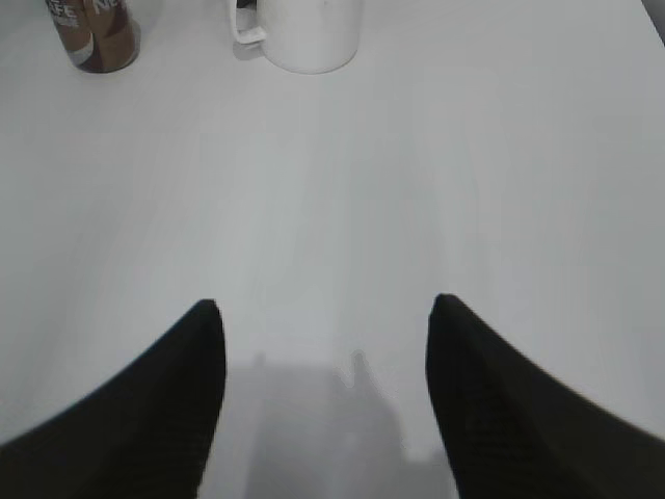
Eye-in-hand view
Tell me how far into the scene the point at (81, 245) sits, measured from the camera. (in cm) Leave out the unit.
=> 33
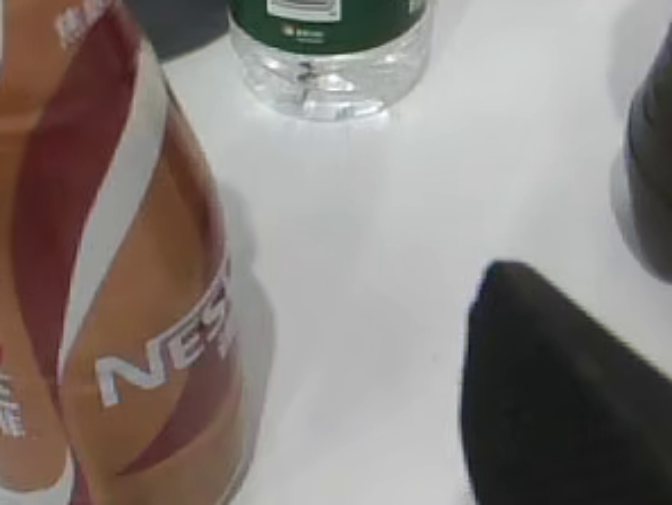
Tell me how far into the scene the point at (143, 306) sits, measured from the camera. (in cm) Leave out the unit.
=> 18
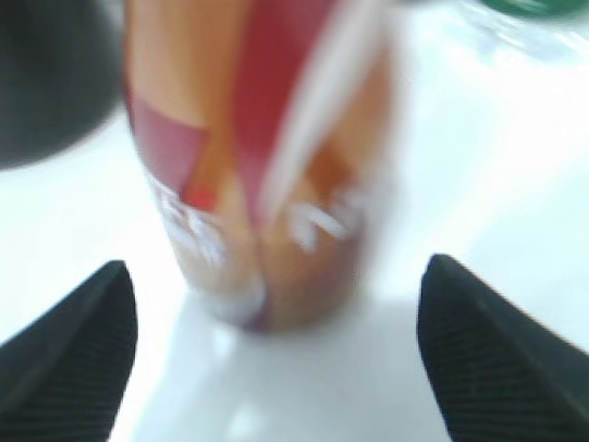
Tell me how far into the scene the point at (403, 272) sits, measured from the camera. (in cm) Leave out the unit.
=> 15
